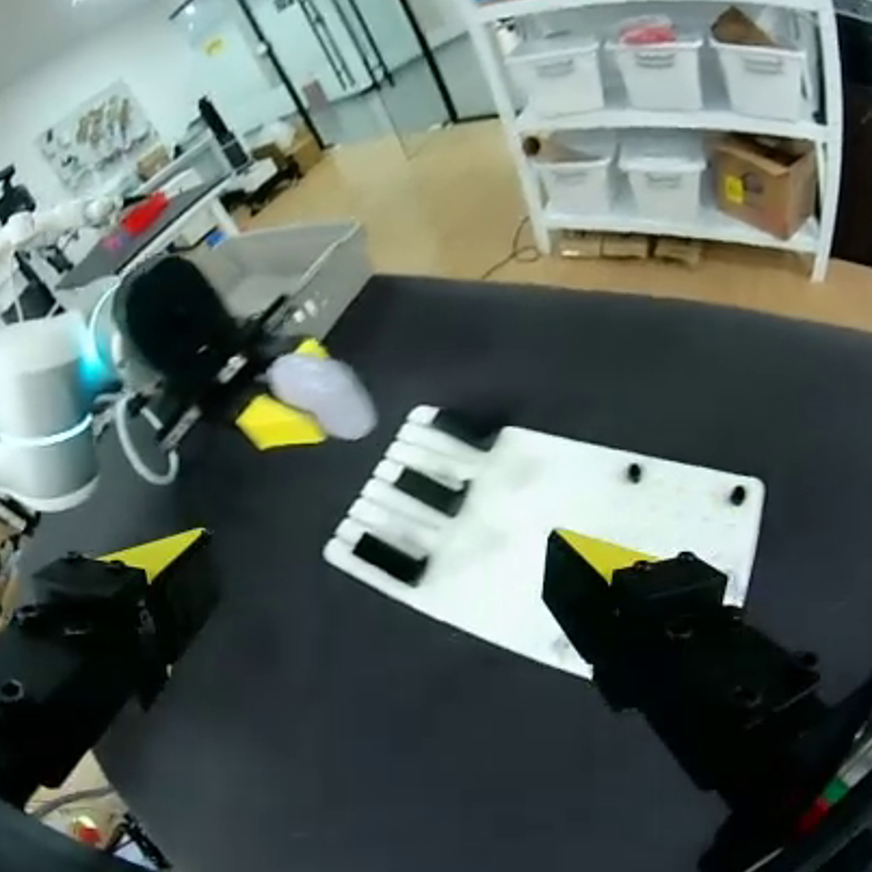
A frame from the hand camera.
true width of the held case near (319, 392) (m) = 0.031
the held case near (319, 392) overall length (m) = 0.058
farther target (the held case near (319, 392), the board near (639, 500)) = board
